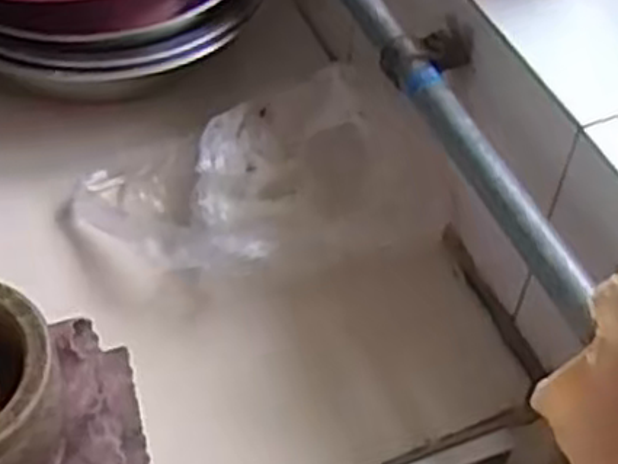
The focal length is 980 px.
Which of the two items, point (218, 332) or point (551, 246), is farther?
point (218, 332)

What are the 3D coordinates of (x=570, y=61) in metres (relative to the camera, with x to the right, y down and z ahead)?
(0.159, -0.104, 0.599)

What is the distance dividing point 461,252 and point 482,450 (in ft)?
0.493

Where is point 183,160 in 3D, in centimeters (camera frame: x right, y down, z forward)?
(-8.8, -5.0, 68.7)

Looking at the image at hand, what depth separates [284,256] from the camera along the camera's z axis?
0.634 metres

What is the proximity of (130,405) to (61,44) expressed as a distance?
253 mm

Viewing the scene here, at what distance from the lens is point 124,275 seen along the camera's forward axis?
24.54 inches

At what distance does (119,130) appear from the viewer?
0.720 meters

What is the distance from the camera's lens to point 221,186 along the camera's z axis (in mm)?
652

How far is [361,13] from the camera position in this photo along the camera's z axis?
0.604 m

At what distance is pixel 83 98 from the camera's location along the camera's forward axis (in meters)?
0.716

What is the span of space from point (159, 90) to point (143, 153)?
85 millimetres

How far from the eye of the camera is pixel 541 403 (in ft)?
1.035

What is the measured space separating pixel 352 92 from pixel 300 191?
7.4cm

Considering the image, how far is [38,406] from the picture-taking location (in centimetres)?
46.4

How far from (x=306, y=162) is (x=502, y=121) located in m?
0.166

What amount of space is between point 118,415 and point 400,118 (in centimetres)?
25.4

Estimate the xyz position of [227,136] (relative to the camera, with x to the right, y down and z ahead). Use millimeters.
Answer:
(-56, -66, 670)

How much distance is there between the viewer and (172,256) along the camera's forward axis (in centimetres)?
61.2
